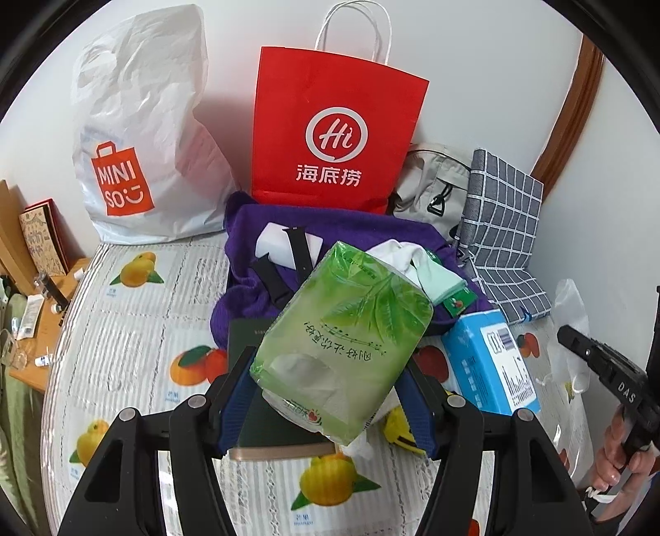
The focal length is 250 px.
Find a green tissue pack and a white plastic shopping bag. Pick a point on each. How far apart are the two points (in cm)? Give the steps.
Green tissue pack: pixel (333, 354), depth ≈ 9.7 cm
White plastic shopping bag: pixel (152, 172), depth ≈ 21.1 cm
Offset across the image ≈ 24.7 cm
Depth offset = 21.1 - 9.7 = 11.4 cm
Distance = sqrt(offset across the image^2 + depth offset^2) = sqrt(24.7^2 + 11.4^2) = 27.2 cm
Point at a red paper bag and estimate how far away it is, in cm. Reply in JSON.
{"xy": [335, 120], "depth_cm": 28.2}
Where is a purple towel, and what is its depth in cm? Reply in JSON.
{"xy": [246, 298], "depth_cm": 26.7}
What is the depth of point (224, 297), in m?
0.24
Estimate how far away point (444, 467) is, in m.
0.05
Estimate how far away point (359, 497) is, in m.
0.18
